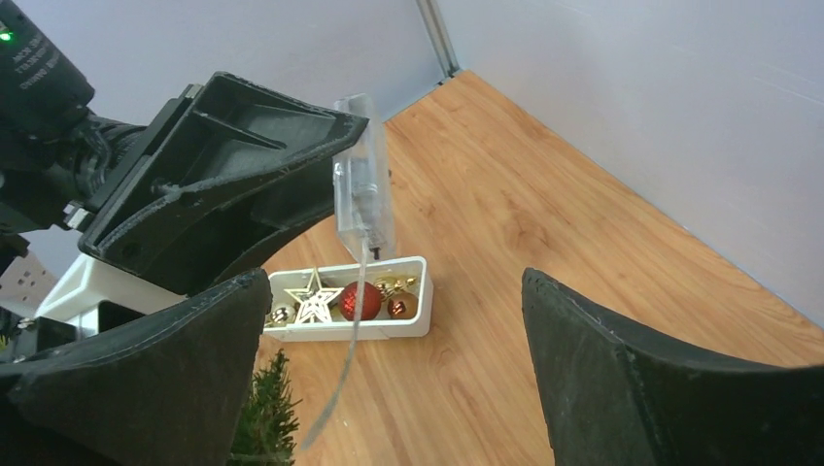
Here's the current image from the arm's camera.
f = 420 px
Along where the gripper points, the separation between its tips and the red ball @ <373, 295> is 20.5 cm.
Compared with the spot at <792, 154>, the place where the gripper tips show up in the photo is lower.
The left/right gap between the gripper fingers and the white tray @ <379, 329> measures 3.2 cm to the left.
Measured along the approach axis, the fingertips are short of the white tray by 16.9 cm.
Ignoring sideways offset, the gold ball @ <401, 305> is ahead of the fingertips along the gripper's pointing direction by 19.7 cm.
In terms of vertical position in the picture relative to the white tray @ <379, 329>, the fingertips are further up.
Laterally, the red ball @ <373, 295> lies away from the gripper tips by 4.0 cm to the left.
